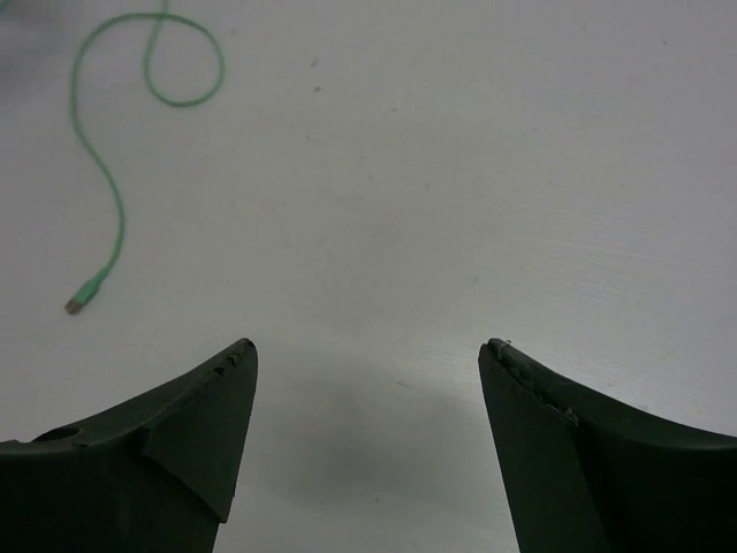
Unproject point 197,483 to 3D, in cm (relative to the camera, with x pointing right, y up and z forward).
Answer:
(-3.8, -4.4, 9.6)

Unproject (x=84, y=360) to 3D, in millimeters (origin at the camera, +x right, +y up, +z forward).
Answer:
(-222, -62, 344)

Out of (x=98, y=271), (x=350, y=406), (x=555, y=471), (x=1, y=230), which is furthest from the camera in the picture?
(x=1, y=230)

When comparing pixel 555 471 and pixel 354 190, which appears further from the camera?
pixel 354 190

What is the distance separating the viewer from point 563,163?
0.328m

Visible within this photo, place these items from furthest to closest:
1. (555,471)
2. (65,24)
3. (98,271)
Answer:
(65,24) → (98,271) → (555,471)

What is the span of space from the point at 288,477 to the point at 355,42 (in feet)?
1.142

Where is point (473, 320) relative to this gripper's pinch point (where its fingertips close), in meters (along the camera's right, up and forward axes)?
(0.070, -0.005, 0.160)

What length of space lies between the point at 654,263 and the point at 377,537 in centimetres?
25.4

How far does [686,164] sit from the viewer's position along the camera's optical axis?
315 mm

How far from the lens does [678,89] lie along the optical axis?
13.00 inches

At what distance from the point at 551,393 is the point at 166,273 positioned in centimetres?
32.8

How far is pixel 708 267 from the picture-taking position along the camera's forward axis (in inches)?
11.60

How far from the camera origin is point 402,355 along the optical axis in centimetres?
30.9

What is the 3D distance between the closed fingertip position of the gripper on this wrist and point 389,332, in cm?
16.7

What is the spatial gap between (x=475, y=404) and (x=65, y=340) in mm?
315

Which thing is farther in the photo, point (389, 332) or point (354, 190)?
point (354, 190)

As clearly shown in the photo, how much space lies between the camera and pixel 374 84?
1.216ft

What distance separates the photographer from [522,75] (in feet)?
1.157

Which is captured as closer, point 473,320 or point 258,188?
point 473,320

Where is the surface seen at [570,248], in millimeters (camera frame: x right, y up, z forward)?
(136, 22, 311)

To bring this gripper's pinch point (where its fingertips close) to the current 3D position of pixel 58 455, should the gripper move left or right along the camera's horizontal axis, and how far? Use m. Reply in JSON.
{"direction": "left", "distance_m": 0.038}

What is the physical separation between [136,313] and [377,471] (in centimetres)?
21.7

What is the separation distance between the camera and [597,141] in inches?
12.95

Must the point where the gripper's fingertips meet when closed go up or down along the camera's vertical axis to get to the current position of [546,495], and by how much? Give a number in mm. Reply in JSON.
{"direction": "down", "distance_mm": 22}

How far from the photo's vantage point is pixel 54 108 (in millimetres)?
416

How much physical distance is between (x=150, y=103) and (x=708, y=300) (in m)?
0.464
